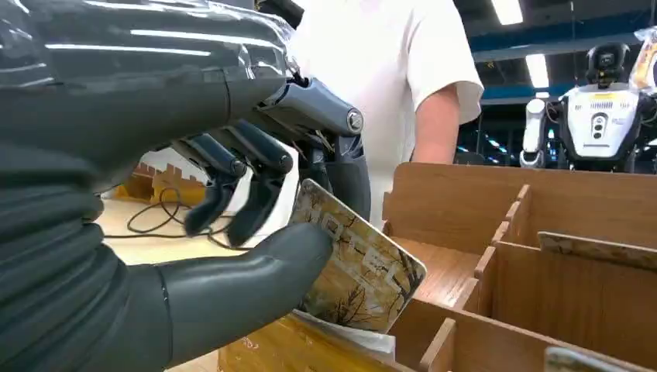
Compute the depth of pixel column 453, row 241 in camera coordinates. Reply in plain English. Answer: I'd estimate 236 mm.
By what amount is pixel column 533, row 152 deeper than pixel column 481, row 229? Reply in plain English. Answer: Depth difference is 1607 mm.
Please tell me the depth of pixel column 594, row 177 as seen from the camera. Reply in plain English. Answer: The camera is 191 mm from pixel column 594, row 177.
Say the depth of pixel column 477, row 218. Reply in plain English. Answer: I'd estimate 227 mm.
Pick the farther one: pixel column 601, row 163 or pixel column 631, row 192. Reply in plain English. Answer: I'd go with pixel column 601, row 163.
Measure pixel column 631, row 192 to pixel column 601, row 163, straight line. Reply in plain English. Answer: Approximately 1876 mm.
